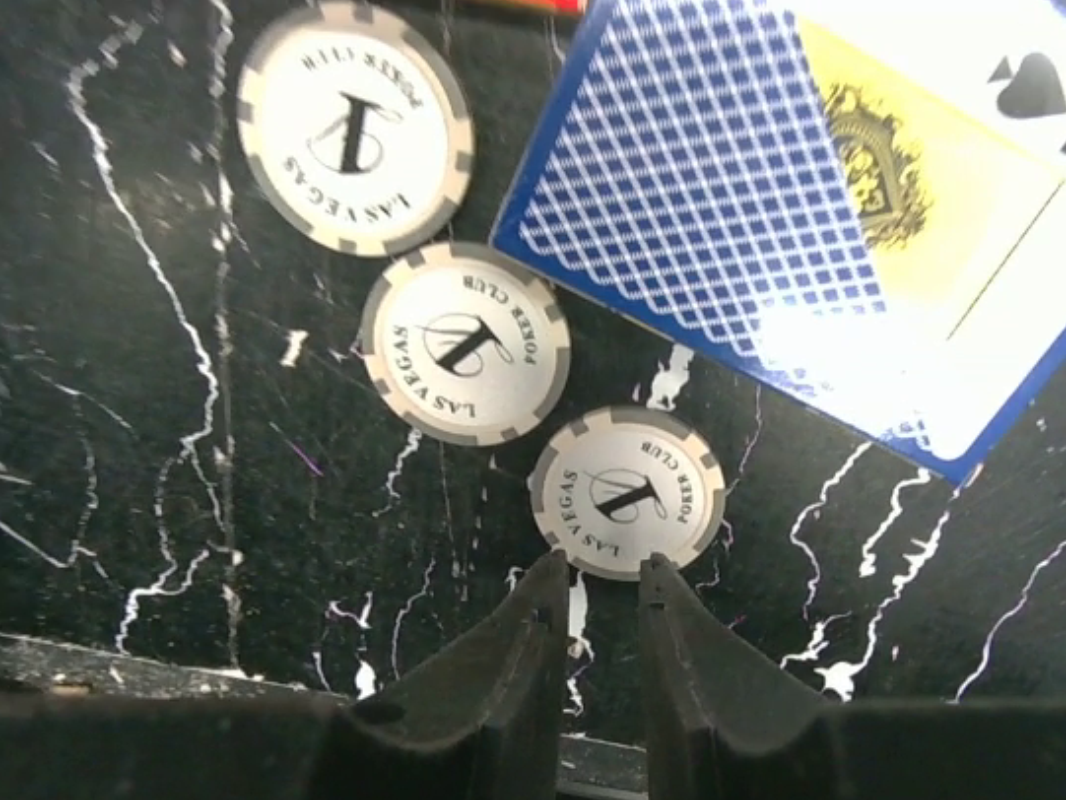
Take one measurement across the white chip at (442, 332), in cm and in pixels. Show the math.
Actual size ≈ 4.0 cm
Edge pixels: (369, 296), (561, 392)
Size in pixels = √((561 − 369)² + (392 − 296)²) = 215 px
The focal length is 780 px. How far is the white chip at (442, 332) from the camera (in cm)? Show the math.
Distance = focal length × actual size / size in pixels = 780 × 4.0 / 215 = 14.5 cm
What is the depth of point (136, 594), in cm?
18.1
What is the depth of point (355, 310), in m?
0.147
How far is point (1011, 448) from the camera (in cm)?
15.4
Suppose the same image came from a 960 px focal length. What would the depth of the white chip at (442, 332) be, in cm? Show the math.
Distance = focal length × actual size / size in pixels = 960 × 4.0 / 215 = 17.9 cm
